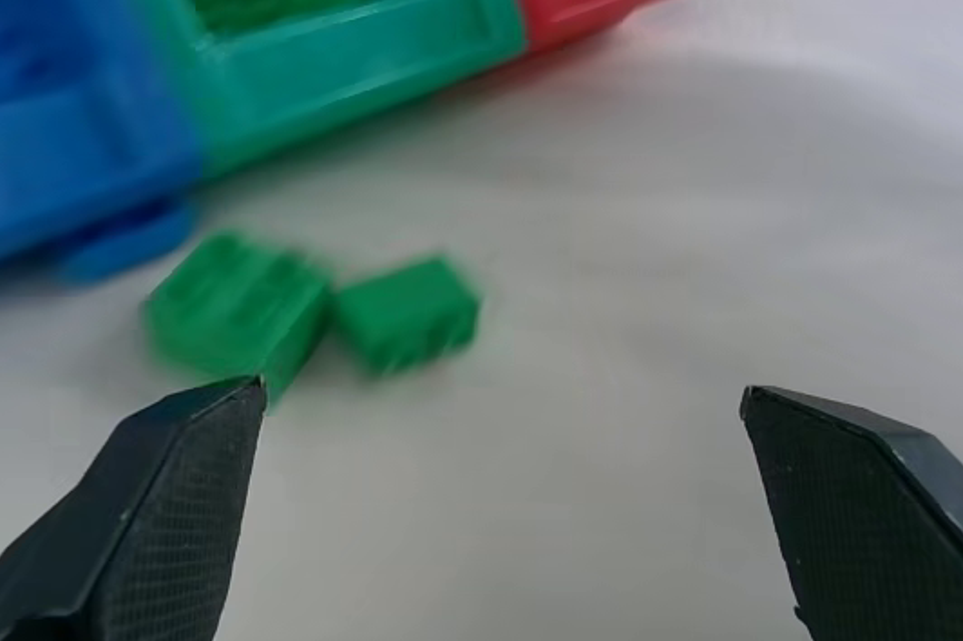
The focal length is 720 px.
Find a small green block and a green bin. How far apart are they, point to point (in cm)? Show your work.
Small green block: at (406, 317), depth ~ 16.4 cm
Green bin: at (402, 9), depth ~ 19.6 cm
Difference across the image ~ 8.7 cm
Depth difference = 19.6 - 16.4 = 3.2 cm
Straight-line distance = sqrt(difference across the image**2 + depth difference**2) = sqrt(8.7**2 + 3.2**2) = 9.3 cm
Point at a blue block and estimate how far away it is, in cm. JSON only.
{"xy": [31, 122], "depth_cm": 14.8}
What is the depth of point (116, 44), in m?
0.156
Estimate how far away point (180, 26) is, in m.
0.164
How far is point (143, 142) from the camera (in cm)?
15.9
